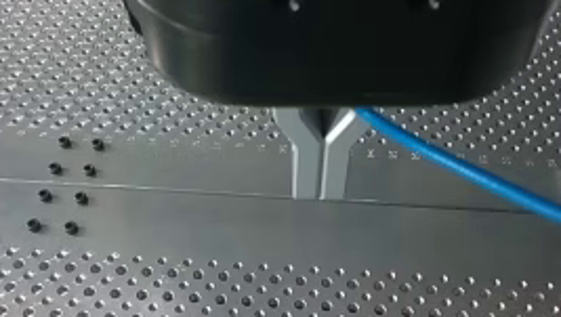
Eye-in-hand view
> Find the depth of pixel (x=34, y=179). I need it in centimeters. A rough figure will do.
55
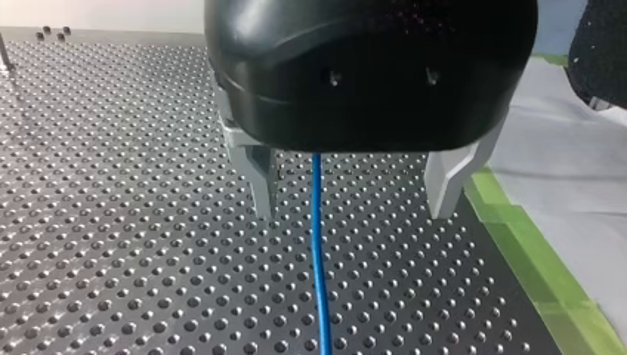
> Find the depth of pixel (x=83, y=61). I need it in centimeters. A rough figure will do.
63
